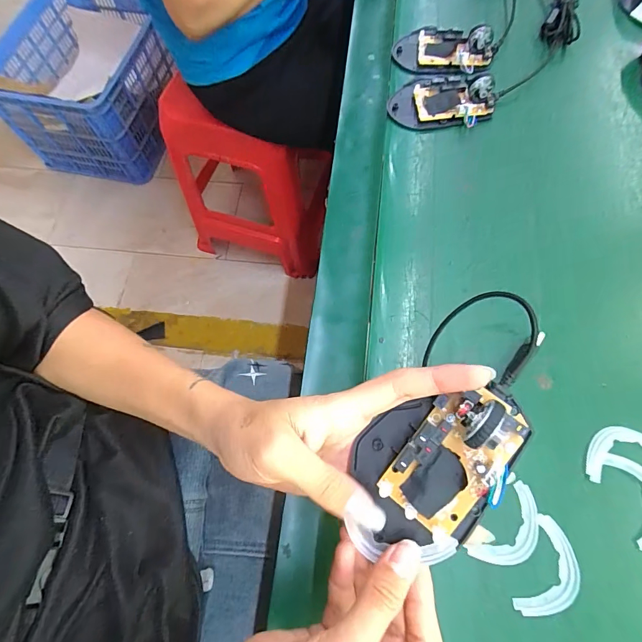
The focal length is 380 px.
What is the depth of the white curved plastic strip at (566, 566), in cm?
26.1
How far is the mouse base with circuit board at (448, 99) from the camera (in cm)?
40.1
